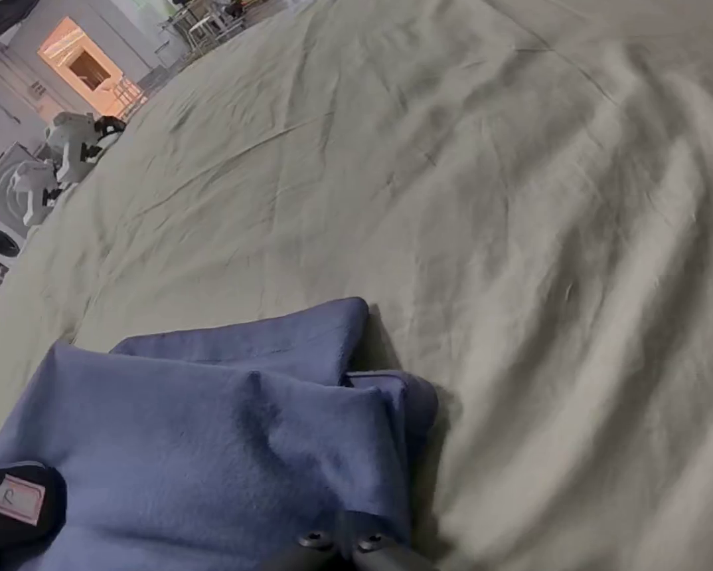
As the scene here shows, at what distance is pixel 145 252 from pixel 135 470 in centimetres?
19.0

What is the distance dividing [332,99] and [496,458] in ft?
0.868

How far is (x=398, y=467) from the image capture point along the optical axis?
9.7cm

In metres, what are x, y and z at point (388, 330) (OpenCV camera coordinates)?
(0.012, 0.016, 0.134)

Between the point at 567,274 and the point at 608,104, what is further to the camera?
the point at 608,104

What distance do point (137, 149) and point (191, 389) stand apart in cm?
54.4

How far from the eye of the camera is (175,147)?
0.393 m

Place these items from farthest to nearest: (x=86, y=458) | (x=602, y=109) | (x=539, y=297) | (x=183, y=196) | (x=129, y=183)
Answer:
(x=129, y=183), (x=183, y=196), (x=602, y=109), (x=86, y=458), (x=539, y=297)

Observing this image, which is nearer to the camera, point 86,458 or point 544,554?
point 544,554

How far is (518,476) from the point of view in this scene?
0.290ft

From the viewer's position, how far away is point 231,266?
0.651ft

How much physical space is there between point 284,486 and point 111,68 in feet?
25.984

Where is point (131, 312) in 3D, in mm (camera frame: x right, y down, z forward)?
(-152, 13, 226)

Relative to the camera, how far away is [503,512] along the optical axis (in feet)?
0.275

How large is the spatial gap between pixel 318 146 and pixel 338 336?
0.147 metres

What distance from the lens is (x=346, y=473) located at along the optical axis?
0.325 ft

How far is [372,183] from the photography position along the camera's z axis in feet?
0.615

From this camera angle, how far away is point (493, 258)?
13.4 cm

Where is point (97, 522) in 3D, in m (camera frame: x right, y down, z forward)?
(-0.111, 0.094, 0.111)

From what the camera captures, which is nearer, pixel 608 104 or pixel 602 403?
pixel 602 403

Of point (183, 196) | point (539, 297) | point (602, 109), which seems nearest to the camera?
point (539, 297)

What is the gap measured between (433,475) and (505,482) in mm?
22

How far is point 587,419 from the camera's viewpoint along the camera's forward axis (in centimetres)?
8.9
